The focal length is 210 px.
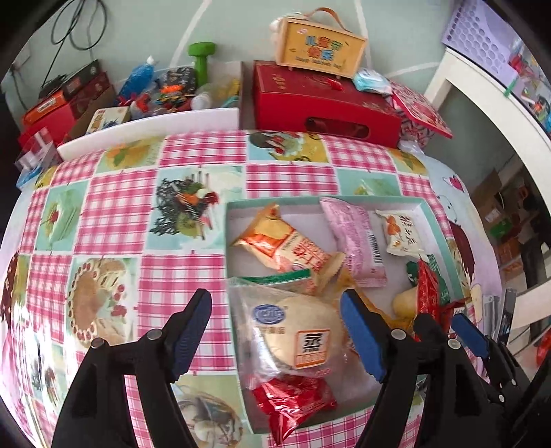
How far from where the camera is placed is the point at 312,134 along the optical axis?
31.9cm

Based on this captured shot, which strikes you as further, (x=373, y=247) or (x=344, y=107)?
(x=344, y=107)

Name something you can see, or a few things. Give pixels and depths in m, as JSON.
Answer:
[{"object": "round bun packet", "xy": [296, 331], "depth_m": 0.124}]

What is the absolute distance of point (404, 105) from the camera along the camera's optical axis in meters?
0.364

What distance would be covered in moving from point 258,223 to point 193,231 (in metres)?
0.081

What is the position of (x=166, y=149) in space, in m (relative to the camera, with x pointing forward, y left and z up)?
(0.264, 0.160, 0.129)

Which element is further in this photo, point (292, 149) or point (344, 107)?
point (344, 107)

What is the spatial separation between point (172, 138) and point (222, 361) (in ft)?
1.021

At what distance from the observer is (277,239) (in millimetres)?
195

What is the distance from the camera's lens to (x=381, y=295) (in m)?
0.217

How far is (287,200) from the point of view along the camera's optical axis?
0.766ft

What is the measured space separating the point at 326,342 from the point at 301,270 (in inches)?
2.66

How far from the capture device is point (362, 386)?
0.556ft

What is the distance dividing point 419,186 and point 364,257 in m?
0.236

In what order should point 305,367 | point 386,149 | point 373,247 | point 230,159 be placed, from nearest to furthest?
point 305,367
point 373,247
point 230,159
point 386,149

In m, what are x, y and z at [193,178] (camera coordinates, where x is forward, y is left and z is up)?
(0.255, 0.105, 0.076)

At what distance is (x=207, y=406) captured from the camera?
14.9 cm

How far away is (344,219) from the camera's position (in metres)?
0.214
